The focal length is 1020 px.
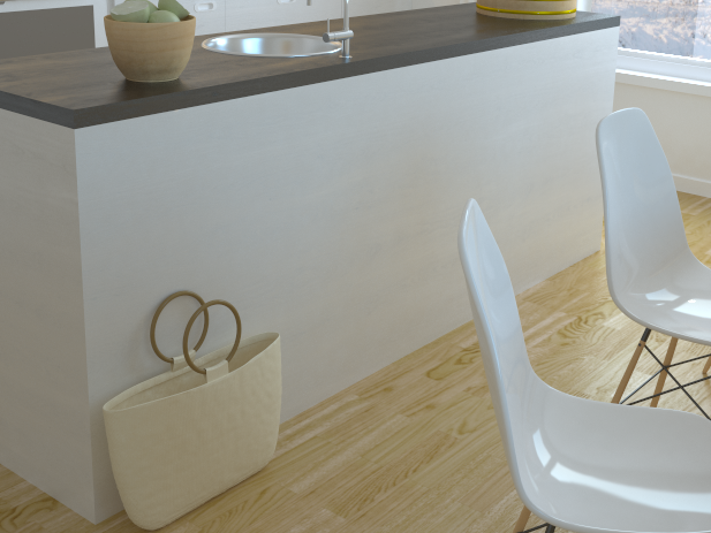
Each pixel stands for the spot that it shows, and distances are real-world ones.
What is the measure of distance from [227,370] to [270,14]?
2.85m

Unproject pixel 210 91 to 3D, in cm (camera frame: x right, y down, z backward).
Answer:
(-33, -40, -231)

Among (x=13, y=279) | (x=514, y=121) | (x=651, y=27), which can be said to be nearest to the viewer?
(x=13, y=279)

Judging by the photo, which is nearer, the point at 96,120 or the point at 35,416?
the point at 96,120

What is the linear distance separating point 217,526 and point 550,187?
1830mm

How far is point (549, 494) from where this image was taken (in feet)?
5.50

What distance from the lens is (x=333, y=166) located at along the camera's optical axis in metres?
2.70

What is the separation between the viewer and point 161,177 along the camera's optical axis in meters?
2.27

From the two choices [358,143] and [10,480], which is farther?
[358,143]

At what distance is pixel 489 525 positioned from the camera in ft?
7.85

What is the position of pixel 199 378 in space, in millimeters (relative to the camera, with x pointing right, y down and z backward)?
(-368, 262, -2503)

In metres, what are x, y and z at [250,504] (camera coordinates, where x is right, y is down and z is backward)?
(-0.24, 0.55, -2.47)

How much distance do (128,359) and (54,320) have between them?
0.18 meters

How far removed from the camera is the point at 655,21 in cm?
482

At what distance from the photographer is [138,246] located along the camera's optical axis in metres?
2.28

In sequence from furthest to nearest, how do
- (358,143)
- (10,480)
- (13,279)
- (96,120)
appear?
(358,143), (10,480), (13,279), (96,120)

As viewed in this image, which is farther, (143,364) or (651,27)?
(651,27)

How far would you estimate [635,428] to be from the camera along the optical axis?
188 centimetres

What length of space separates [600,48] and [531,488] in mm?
2426

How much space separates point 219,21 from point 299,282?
2.28 m

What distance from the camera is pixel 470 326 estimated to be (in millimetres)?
3399

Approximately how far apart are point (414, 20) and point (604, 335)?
4.10 feet

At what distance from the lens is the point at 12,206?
7.53ft
